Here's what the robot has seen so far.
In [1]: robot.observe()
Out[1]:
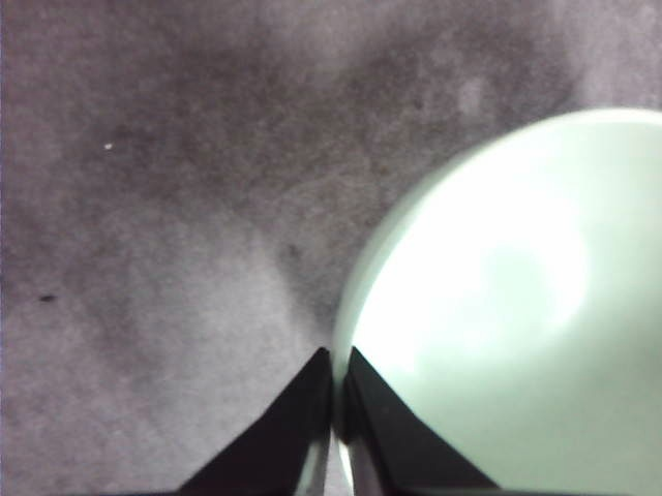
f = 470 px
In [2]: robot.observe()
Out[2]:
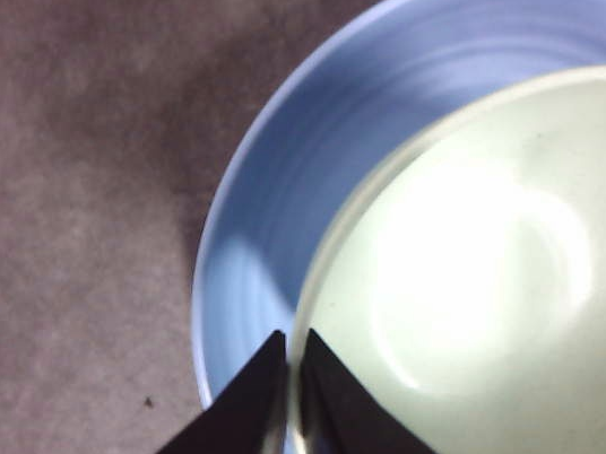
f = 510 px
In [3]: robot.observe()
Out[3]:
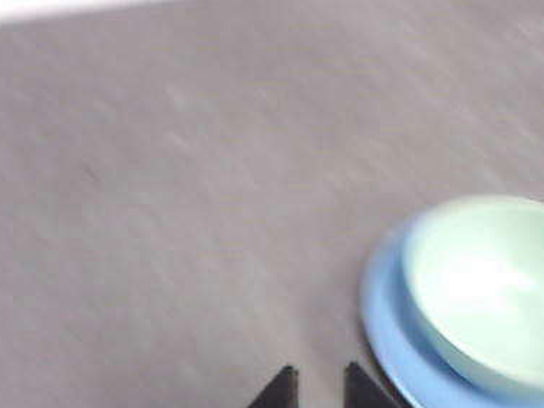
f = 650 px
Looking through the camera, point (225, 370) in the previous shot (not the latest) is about 0.156 meters away.
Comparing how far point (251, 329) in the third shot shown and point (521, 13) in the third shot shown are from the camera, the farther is point (521, 13) in the third shot shown.
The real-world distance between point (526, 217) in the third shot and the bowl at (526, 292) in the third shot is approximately 0.050 meters.
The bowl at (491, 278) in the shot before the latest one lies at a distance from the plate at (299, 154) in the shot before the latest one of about 0.069 meters.
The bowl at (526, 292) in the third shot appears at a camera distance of 0.424 meters.
